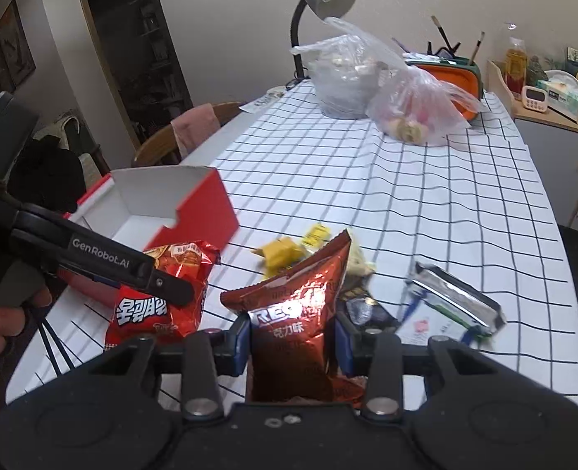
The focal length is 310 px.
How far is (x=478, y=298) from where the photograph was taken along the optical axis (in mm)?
273

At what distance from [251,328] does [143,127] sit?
3.748 meters

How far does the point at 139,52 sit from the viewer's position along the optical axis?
9.029ft

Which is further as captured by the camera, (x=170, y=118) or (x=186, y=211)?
(x=170, y=118)

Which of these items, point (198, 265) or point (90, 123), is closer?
point (198, 265)

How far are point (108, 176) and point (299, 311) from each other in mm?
548

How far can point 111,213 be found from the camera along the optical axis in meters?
0.532

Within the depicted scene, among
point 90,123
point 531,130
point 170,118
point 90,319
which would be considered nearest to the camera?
point 90,319

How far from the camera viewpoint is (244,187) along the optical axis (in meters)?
0.562

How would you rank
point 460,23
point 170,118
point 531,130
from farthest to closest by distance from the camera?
point 170,118
point 460,23
point 531,130

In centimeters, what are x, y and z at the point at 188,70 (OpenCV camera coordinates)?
(-46.2, -75.8, 121.5)

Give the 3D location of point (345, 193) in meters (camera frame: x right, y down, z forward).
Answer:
(0.091, -0.067, 0.488)

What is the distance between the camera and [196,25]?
1038 millimetres

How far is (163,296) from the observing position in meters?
0.180

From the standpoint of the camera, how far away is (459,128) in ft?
1.633

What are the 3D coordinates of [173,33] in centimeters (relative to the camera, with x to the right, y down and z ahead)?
(-52.1, -90.6, 109.4)

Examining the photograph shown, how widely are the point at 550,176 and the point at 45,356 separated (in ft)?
3.952

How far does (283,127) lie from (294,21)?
39.7 centimetres

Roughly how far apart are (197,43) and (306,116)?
2.444ft

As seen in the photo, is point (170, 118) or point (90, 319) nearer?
point (90, 319)

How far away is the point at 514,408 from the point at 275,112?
863 millimetres

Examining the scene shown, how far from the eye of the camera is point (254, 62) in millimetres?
1087

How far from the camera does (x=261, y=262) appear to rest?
1.350 feet
